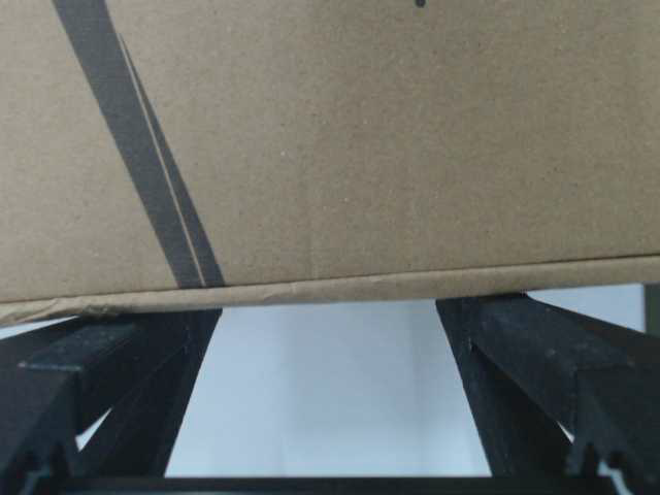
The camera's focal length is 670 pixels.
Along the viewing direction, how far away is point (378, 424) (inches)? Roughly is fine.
around 10 in
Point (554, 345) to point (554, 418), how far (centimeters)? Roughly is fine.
around 1 cm
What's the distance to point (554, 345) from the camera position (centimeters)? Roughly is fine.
around 9 cm
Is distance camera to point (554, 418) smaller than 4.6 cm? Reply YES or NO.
NO
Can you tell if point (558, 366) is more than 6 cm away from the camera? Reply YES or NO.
YES
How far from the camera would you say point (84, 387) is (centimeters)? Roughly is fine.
around 9 cm
